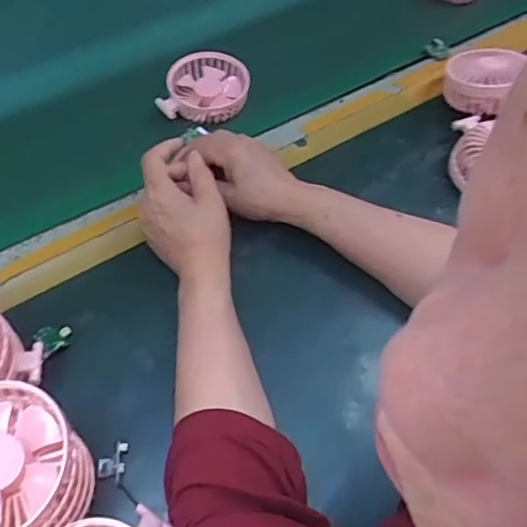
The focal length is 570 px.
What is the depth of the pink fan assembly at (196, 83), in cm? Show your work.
Opposite edges: (155, 99), (247, 99)
True size ≈ 10.3 cm
Apparent size = 247 - 155 = 92 px
Depth = focal length * true size / apparent size = 570 * 10.3 / 92 = 63.8 cm
